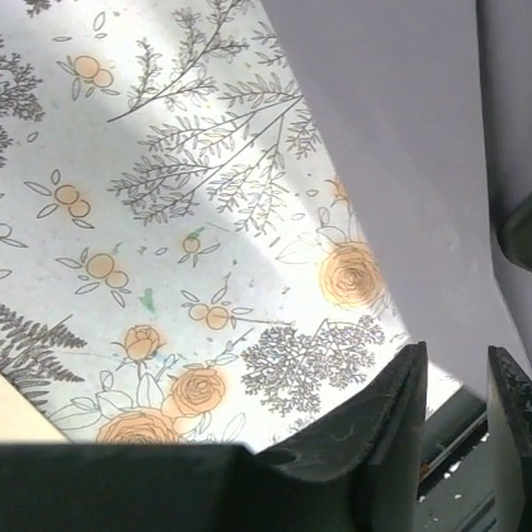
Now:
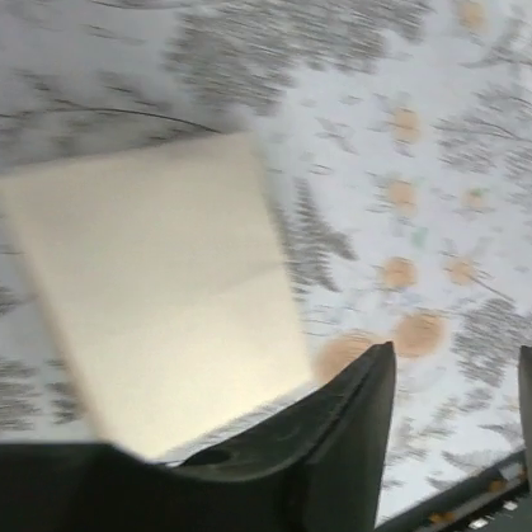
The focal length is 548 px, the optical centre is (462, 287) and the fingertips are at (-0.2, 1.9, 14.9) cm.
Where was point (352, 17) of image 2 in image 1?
out of view
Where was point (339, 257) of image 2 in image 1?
[65, 347]
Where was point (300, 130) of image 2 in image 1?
out of view
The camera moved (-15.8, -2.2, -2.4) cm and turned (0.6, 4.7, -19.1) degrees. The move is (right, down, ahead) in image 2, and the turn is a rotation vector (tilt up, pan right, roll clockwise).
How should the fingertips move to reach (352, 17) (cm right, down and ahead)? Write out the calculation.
Match in image 1: out of view, so can't triangulate
Estimated depth ≈ 24.6 cm
Right of the camera ≈ -5.0 cm
Down from the camera ≈ -12.3 cm
From the fingertips = (right, down, depth) − fingertips = (-5.0, -12.3, 24.6) − (-0.2, 1.9, 14.9) = (-4.8, -14.2, 9.7) cm
Between the fingers? no
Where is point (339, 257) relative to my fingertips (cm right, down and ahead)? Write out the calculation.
Match in image 1: (65, 347)
Lens distortion: small
Corrected for the turn = (65, 347) rotated by (-0.6, -4.7, 19.1) degrees = (-6, 207)
Shift in x = -6 − 339 = -345 px
Pixels from centre = -6 − 462 = -468 px
Depth = (focal length × move right − pixels from centre × move ahead) ÷ shift = (548 × (-15.8) − (-468) × (-2.4)) ÷ (-345) = (-8658.4 − 1123.2) ÷ (-345) = -9781.6 ÷ (-345) = 28.4 cm
Right of the camera = (x − centre x) × depth ÷ focal length = (339 − 462) × 28.4 ÷ 548 = -6.4 cm
Down from the camera = (y − centre y) × depth ÷ focal length = (257 − 287) × 28.4 ÷ 548 = -1.6 cm
From the fingertips = (right, down, depth) − fingertips = (-6.4, -1.6, 28.4) − (-0.2, 1.9, 14.9) = (-6.2, -3.5, 13.5) cm
Between the fingers? no
